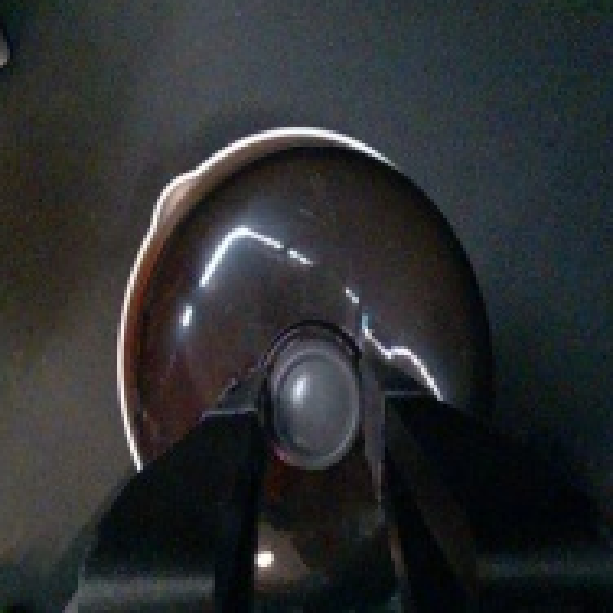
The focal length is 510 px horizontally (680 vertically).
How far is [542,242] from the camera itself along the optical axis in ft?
0.654

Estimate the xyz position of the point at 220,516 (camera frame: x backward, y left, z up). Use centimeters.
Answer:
(-7.7, 1.3, -2.4)

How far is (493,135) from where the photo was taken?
0.193 metres

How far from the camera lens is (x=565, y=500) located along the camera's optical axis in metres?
0.076

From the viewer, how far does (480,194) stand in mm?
194

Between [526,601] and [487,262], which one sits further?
[487,262]

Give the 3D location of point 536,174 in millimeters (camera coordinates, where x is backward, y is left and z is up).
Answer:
(-197, -87, 37)

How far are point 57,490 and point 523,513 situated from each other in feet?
0.549

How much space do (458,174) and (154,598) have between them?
160mm

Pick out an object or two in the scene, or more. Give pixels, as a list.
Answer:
- grey knob (311,386)
- pot lid (278,272)

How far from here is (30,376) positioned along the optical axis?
179mm

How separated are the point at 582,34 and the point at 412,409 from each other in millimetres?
149

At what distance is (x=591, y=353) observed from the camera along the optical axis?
206 millimetres

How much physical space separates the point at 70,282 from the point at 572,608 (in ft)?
0.543

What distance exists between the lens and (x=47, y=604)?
18.7 cm

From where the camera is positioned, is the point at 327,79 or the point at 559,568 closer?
the point at 559,568

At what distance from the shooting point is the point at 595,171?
0.655ft
